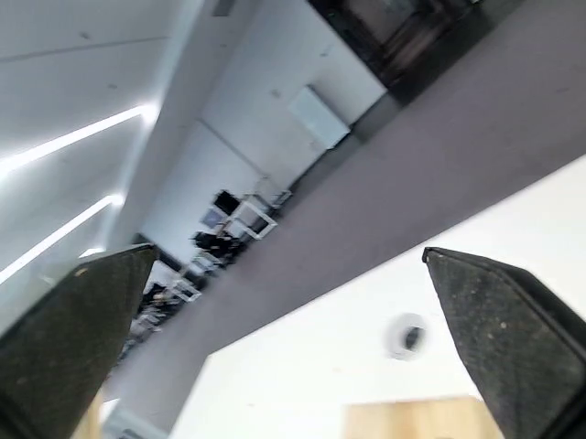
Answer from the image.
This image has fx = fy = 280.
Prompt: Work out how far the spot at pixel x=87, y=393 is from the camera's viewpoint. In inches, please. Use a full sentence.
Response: The camera sees the spot at pixel x=87, y=393 at a depth of 2.5 inches.

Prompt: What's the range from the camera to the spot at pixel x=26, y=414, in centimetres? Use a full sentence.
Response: The spot at pixel x=26, y=414 lies at roughly 4.8 centimetres from the camera.

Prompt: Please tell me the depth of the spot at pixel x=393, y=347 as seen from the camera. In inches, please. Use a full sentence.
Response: In this image, the depth of the spot at pixel x=393, y=347 is roughly 12.8 inches.

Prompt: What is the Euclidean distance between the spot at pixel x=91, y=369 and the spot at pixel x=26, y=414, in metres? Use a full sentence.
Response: In the real scene, the spot at pixel x=91, y=369 and the spot at pixel x=26, y=414 are separated by 0.018 metres, point to point.

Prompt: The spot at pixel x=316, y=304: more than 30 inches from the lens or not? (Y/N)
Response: N

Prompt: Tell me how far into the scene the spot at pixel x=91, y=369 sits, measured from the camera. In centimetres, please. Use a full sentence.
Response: The range from the camera to the spot at pixel x=91, y=369 is 6.6 centimetres.

